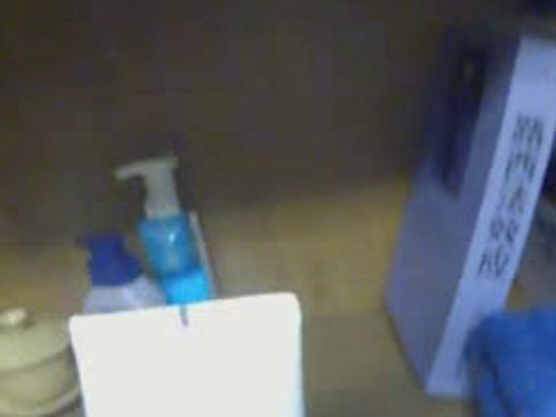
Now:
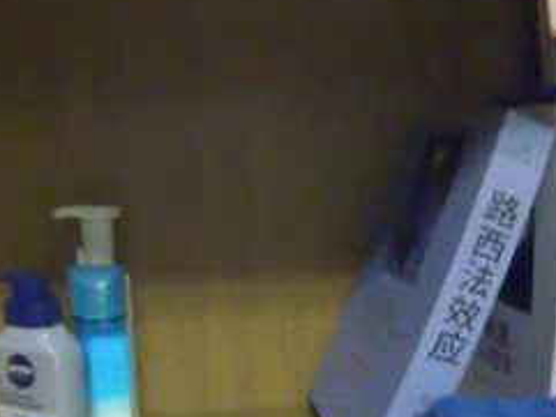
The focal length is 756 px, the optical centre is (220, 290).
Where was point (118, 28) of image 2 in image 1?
out of view
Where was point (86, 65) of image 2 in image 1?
[116, 24]
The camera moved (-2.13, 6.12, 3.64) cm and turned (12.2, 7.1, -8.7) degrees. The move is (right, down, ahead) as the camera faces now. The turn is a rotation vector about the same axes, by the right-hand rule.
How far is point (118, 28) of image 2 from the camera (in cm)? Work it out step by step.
In image 1: out of view, so can't triangulate
Estimated depth ≈ 52.8 cm
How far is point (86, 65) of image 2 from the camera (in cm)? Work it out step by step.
In image 1: (116, 24)
Lens distortion: too large to triangulate
Estimated depth ≈ 53.3 cm
